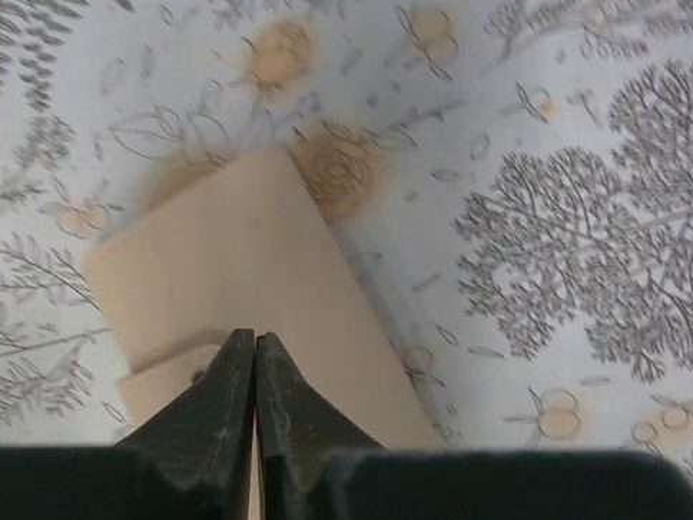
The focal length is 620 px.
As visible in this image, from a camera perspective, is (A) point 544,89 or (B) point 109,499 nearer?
(B) point 109,499

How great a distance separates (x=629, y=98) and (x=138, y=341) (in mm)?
157

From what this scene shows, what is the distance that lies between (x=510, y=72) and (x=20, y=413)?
0.643 ft

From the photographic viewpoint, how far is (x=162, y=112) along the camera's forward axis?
0.194 meters

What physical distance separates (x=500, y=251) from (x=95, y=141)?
0.133 meters

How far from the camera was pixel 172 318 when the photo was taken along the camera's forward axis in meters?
0.181

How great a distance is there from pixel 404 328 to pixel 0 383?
0.144 meters

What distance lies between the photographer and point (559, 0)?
0.594ft

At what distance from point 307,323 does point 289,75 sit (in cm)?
7.5

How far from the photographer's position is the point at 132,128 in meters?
0.195

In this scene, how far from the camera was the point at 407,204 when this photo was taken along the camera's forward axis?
18.9 cm

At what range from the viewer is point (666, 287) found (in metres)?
0.185

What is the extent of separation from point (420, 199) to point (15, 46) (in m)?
0.144

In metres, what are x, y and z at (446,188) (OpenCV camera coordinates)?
(0.028, -0.021, 0.188)

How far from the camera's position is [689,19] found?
0.587 ft

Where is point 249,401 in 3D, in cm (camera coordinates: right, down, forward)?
(-1.6, 2.3, 9.9)

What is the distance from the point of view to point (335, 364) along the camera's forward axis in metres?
0.182

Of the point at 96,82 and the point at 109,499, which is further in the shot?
the point at 96,82

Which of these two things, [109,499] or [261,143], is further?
[261,143]

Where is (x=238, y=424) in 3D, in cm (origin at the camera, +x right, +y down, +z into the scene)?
(-1.6, 2.3, 8.7)

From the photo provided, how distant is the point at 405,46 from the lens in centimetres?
18.6
